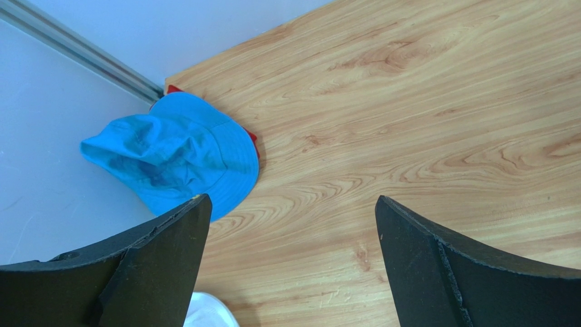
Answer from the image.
**Question:** Depth reading at the point at (494,238)?
**Answer:** 323 mm

**Question:** How far back from the lens is the point at (250,77)?
**Answer:** 526 mm

**Question:** Can you see a bright blue hat? Yes or no?
**Answer:** Yes

